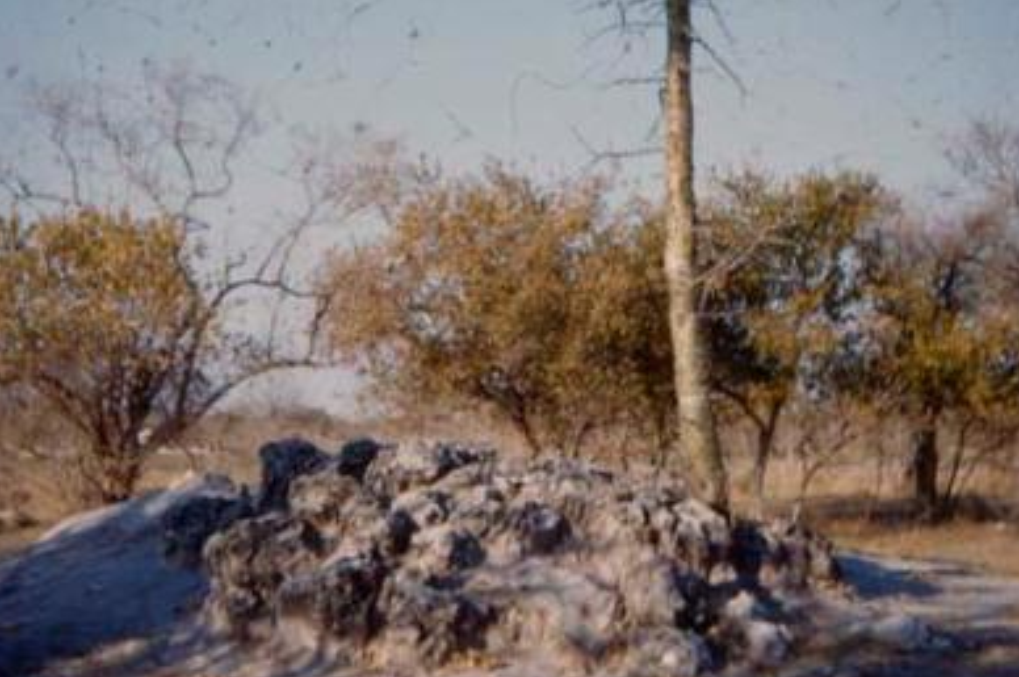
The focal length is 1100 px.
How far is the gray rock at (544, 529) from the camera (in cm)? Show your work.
Opposite edges: (511, 528), (570, 528)
Real span ≈ 27.9 cm
Span in the image = 570 - 511 = 59 px
Distance = focal length · real span / span in the image = 1100 · 27.9 / 59 = 520.2 cm
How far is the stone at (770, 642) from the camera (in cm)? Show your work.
Opposite edges: (743, 637), (792, 637)
Real span ≈ 20.8 cm
Span in the image = 792 - 743 = 49 px
Distance = focal length · real span / span in the image = 1100 · 20.8 / 49 = 466.9 cm
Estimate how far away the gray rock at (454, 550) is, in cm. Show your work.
Opposite edges: (414, 552), (485, 552)
Real span ≈ 32.9 cm
Span in the image = 485 - 414 = 71 px
Distance = focal length · real span / span in the image = 1100 · 32.9 / 71 = 509.7 cm
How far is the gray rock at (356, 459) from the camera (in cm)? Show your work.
Opposite edges: (369, 437), (345, 476)
Real span ≈ 26.0 cm
Span in the image = √((369 - 345)² + (476 - 437)²) = 46 px
Distance = focal length · real span / span in the image = 1100 · 26.0 / 46 = 621.7 cm
